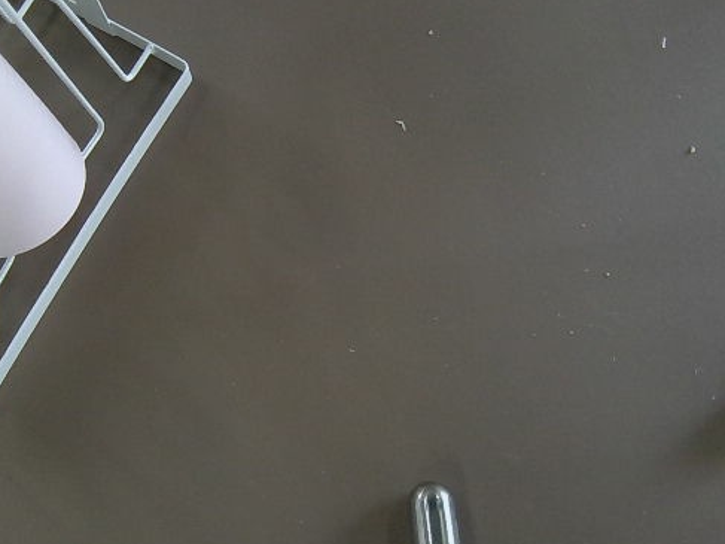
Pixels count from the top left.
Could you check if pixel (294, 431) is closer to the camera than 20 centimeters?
nope

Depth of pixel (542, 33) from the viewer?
From the viewpoint of this photo, pixel (542, 33) is 44.1 centimeters away.

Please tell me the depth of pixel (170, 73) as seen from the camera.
In this image, the depth of pixel (170, 73) is roughly 41.2 centimeters.

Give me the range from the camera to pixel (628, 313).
From the viewpoint of this photo, pixel (628, 313) is 41.1 centimeters away.

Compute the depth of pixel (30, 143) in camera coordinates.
The distance from the camera to pixel (30, 143) is 27.0 centimeters.

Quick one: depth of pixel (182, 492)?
Relative to the camera, pixel (182, 492) sits at a depth of 36.6 centimeters.

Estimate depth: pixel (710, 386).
Pixel (710, 386) appears at a camera distance of 40.7 centimeters.

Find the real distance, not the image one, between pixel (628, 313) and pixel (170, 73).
Measured in 3D, the distance from pixel (628, 313) to pixel (170, 73) is 30.5 centimeters.

